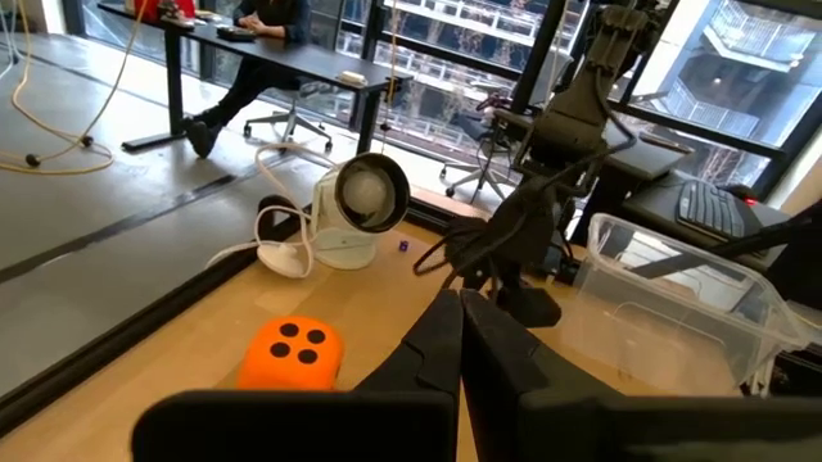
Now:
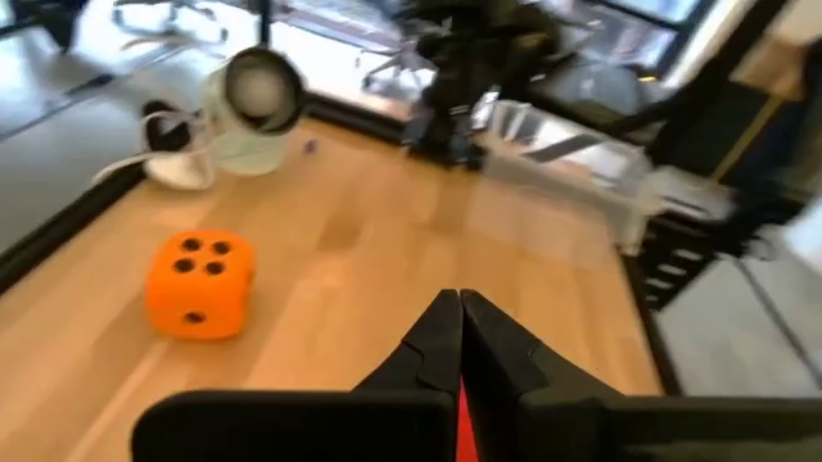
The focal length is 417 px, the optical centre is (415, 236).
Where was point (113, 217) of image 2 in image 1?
[221, 296]
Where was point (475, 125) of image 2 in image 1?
[565, 237]
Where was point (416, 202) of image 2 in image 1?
hidden
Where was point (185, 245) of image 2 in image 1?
[282, 330]
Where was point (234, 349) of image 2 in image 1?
hidden
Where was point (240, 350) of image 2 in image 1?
hidden
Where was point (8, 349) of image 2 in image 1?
[110, 413]
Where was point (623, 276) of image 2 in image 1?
hidden
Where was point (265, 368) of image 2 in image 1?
out of view
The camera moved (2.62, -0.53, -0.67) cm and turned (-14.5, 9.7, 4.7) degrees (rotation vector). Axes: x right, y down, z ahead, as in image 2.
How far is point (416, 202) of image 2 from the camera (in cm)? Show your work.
Match in image 1: hidden, so can't triangulate
Depth by eye ~ 60.7 cm
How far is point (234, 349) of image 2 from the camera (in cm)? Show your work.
Match in image 1: hidden, so can't triangulate
Depth by eye ~ 38.4 cm
